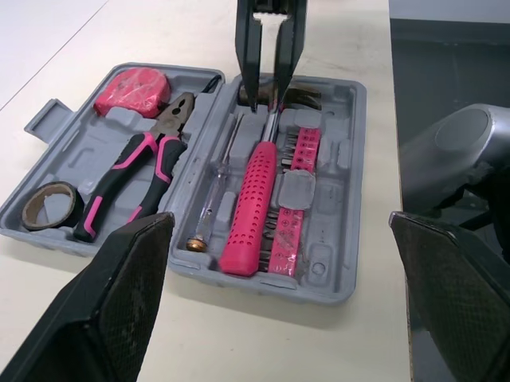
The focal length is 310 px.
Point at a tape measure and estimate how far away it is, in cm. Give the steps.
Position in the image: (131, 92)
Endpoints: (103, 90), (170, 93)
Size in the image = sqrt((170 - 103)^2 + (93 - 90)^2) = 67 px
Physical size: about 6.2 cm
Depth = focal length * physical size / size in the image = 310 * 6.2 / 67 = 28.7 cm
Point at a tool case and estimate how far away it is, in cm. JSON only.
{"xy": [323, 267], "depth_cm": 19.2}
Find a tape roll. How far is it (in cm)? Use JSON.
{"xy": [28, 210], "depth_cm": 22.1}
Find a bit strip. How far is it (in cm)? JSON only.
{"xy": [294, 212], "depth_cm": 20.4}
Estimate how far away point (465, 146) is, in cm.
32.3
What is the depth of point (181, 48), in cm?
34.9
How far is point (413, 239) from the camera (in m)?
0.09
